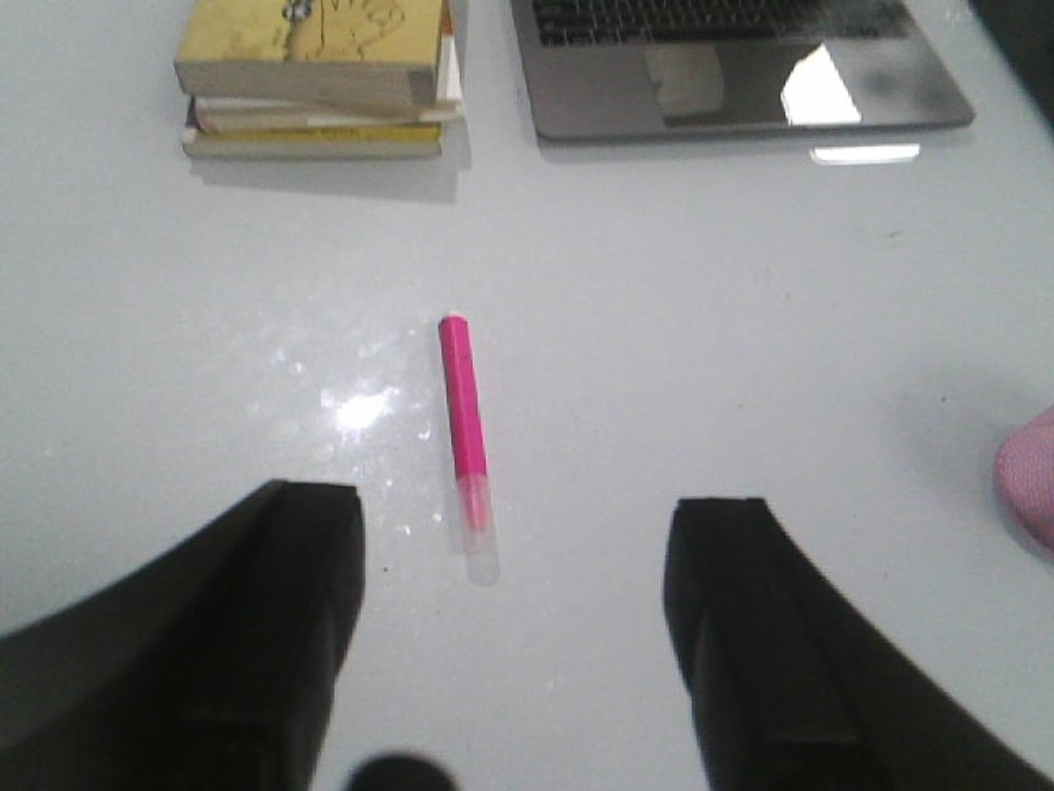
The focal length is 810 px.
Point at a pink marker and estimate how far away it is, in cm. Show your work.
Location: (463, 399)
Edges: (453, 315), (483, 580)
Apparent size = √((483 - 453)² + (580 - 315)²) = 267 px
True size ≈ 13.6 cm
Distance from the camera = focal length × true size / apparent size = 810 × 13.6 / 267 = 41.3 cm
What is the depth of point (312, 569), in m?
0.094
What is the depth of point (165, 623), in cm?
7.5
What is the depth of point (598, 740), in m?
0.334
